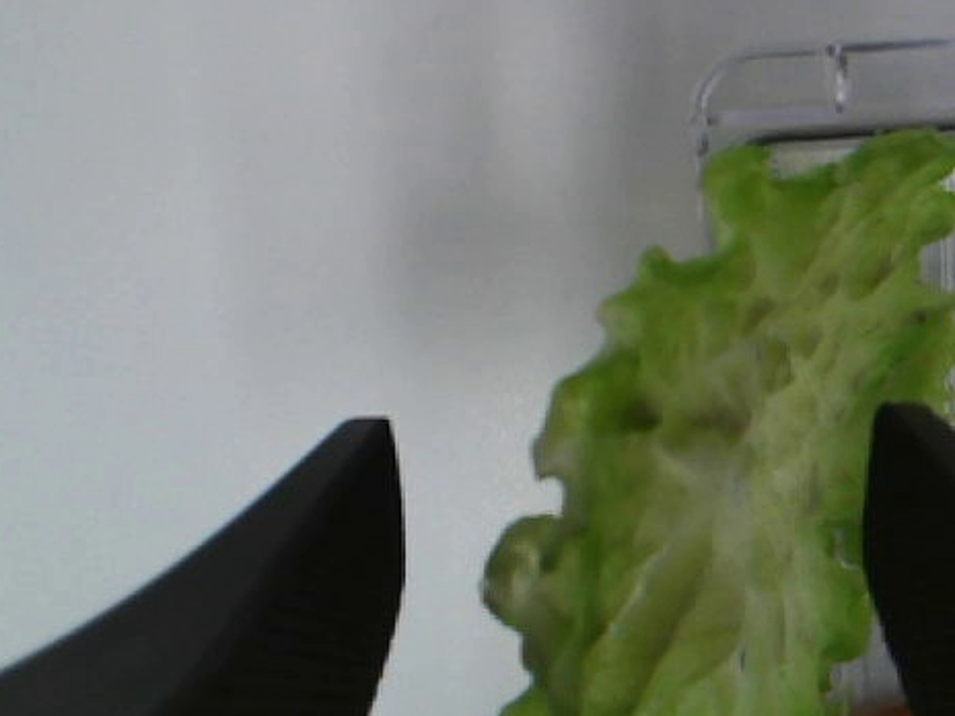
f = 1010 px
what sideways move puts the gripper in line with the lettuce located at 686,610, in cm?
0.8 to the right

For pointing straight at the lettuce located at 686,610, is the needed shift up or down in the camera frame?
down

